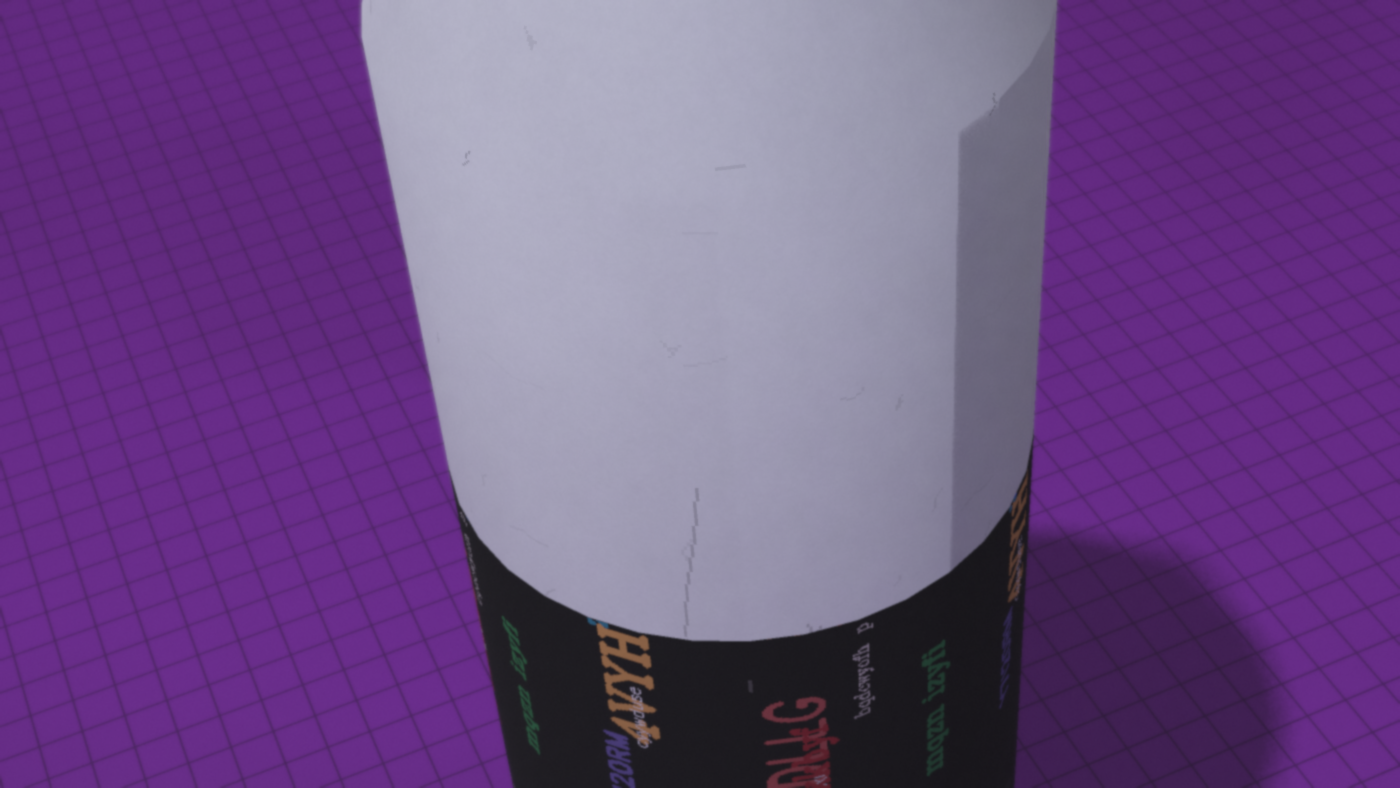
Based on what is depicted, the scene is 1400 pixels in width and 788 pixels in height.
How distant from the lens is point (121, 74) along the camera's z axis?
683 millimetres

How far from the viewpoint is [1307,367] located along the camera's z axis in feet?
1.839

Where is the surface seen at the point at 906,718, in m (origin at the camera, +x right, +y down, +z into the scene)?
(0.030, 0.047, 0.331)

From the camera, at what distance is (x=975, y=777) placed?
14.09 inches

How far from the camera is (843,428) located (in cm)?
28.4

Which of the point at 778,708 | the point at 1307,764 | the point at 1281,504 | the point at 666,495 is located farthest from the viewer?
the point at 1281,504

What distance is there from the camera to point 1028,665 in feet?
1.638

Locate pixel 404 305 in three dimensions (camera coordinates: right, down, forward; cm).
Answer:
(-7.8, -2.3, 59.9)

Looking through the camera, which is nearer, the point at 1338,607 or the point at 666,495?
the point at 666,495

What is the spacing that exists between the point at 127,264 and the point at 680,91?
15.64 inches

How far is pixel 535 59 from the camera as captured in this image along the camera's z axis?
25.6 cm

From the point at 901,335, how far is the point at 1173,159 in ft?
1.196

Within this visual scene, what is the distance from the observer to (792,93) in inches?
9.96

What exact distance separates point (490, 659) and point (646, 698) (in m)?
0.042

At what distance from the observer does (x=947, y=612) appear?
0.321 m

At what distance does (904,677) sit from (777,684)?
0.066 feet

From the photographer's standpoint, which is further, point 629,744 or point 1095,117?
point 1095,117

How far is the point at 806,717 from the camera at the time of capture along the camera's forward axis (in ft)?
1.056

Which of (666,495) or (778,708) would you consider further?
(778,708)

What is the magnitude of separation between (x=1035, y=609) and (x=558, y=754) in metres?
0.191

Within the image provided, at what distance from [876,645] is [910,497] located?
2.8 cm

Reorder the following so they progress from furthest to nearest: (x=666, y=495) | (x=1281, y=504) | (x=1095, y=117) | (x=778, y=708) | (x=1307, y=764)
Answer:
(x=1095, y=117) > (x=1281, y=504) > (x=1307, y=764) > (x=778, y=708) > (x=666, y=495)

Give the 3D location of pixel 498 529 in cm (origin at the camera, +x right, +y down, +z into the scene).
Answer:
(-2.8, 1.9, 31.6)
